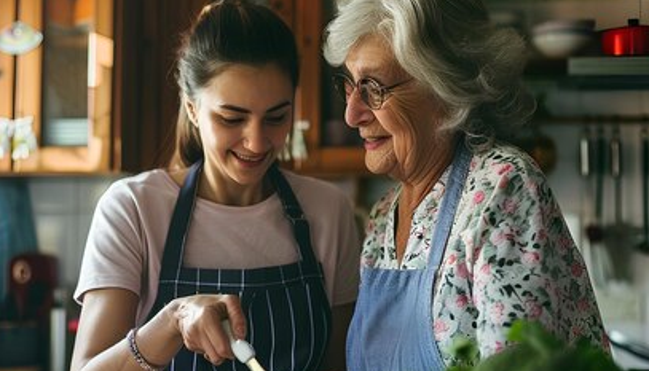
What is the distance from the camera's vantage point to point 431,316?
137 centimetres

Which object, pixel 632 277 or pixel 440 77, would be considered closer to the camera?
pixel 440 77

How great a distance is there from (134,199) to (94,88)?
1161 mm

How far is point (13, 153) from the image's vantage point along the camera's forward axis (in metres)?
2.72

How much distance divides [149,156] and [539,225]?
1.80 meters

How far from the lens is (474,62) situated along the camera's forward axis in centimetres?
148

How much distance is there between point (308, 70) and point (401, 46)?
1.46 meters

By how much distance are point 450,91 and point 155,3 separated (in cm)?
165

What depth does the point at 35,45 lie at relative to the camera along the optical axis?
2.75m

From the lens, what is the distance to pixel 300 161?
2882 mm

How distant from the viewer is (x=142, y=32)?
9.54 ft

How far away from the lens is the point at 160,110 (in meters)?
2.91

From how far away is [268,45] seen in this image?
168cm

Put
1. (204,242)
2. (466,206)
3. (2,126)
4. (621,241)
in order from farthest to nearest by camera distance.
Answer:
(621,241), (2,126), (204,242), (466,206)

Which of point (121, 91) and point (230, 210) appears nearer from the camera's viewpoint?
point (230, 210)

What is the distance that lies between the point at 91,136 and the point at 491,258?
1731mm

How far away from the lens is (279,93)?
1.67 meters

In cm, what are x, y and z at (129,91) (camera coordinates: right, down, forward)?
(-57, -27, 283)

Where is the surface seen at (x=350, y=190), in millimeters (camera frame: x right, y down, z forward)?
(81, 15, 3101)

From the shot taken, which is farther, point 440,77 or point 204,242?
point 204,242

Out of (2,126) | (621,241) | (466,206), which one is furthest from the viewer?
(621,241)

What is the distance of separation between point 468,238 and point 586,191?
2.04 meters

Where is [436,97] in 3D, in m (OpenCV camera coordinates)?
(0.17, -0.13, 1.50)
